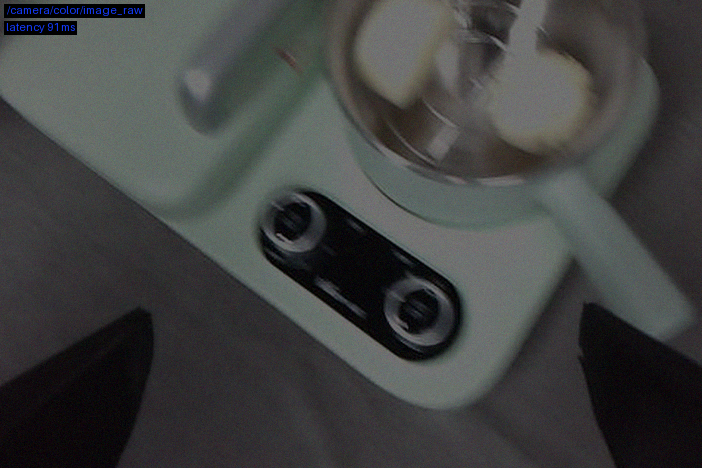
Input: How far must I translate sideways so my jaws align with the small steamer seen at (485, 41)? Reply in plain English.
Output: 6.7 cm to the right, approximately.
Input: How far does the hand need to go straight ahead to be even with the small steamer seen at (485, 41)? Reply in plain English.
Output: The small steamer seen at (485, 41) is 27.1 cm ahead.
